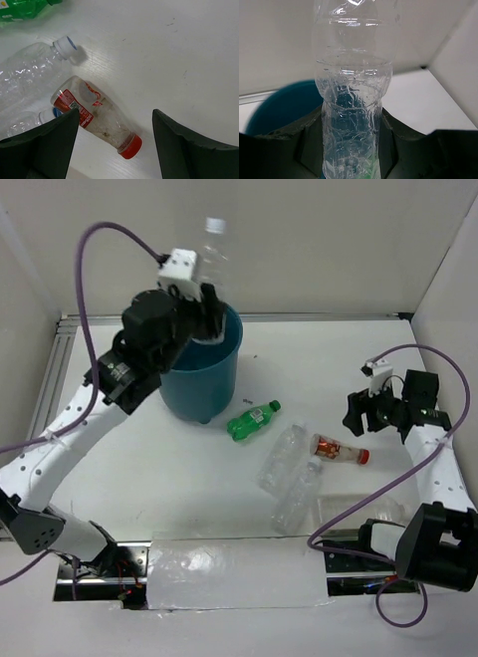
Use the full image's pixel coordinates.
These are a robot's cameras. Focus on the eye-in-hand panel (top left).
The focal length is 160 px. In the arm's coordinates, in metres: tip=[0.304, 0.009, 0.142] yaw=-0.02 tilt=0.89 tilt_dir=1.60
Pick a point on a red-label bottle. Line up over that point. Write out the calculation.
Red-label bottle: pixel (89, 111)
Spot straight below the gripper: (122, 103)
Error right in the image: about -0.045 m
Error up in the image: about -0.008 m
Image right, in the arm's axes = (cos(yaw), sin(yaw)) = (cos(-0.02), sin(-0.02)) = (1.000, -0.020)
Image up, in the arm's axes = (-sin(yaw), cos(yaw)) = (0.020, 1.000)
Move = error right * image right + error up * image up = -0.045 * (1.000, -0.020) + (-0.008) * (0.020, 1.000) = (-0.045, -0.007) m
New position = tip + move = (0.304, 0.009) + (-0.045, -0.007) = (0.259, 0.002) m
Length of the move = sqrt((-0.045)^2 + (-0.007)^2) = 0.046 m
Already lined up (within 0.02 m)? 0.046 >= 0.02, so no
